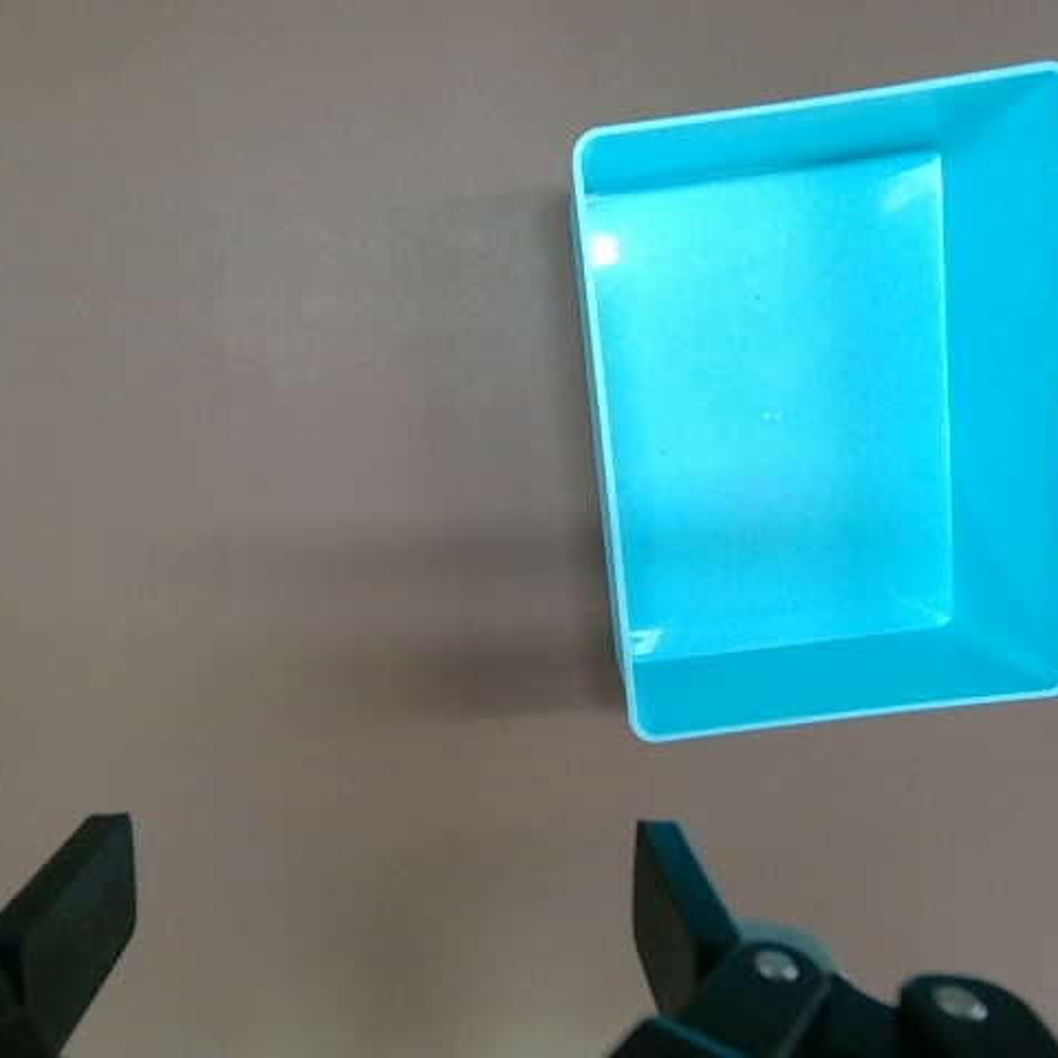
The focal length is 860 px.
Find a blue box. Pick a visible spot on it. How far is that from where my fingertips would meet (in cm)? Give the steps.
Where the fingertips would meet: at (392, 843), depth ≈ 16.4 cm
Blue box: at (827, 285), depth ≈ 51.5 cm
Forward = object depth - fingertip depth = 51.5 - 16.4 = 35.1 cm
Right of the fingertips ≈ 24.1 cm
Down from the fingertips ≈ -21.0 cm
Distance = sqrt(forward^2 + right^2 + down^2) = sqrt(35.1^2 + 24.1^2 + (-21.0)^2) = 47.5 cm
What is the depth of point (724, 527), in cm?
54.4
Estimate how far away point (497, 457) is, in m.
0.541
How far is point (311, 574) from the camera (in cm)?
55.9
